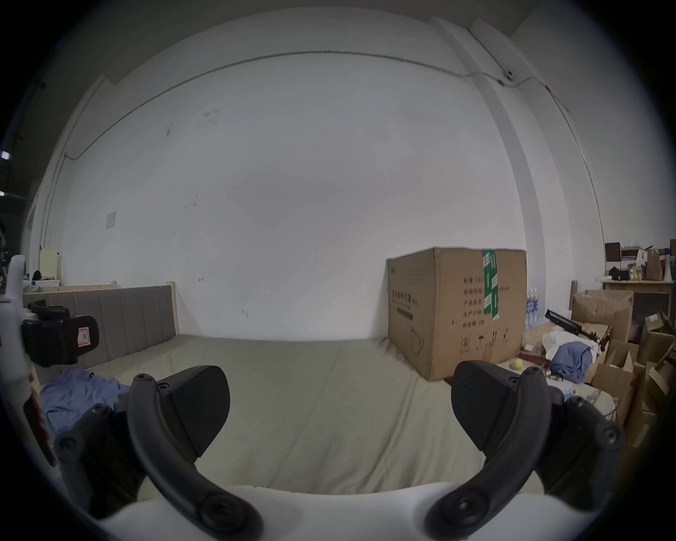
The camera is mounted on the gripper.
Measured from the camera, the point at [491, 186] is 1.33 metres away.
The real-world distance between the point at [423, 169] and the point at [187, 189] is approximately 1.81 metres.
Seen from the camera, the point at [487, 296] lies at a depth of 0.64 metres.
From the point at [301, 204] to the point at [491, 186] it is 1.62 metres.
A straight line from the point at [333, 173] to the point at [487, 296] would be 1.15 metres long.
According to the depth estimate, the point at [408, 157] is 1.28 metres from the camera.
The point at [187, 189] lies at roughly 1.19 metres from the camera.
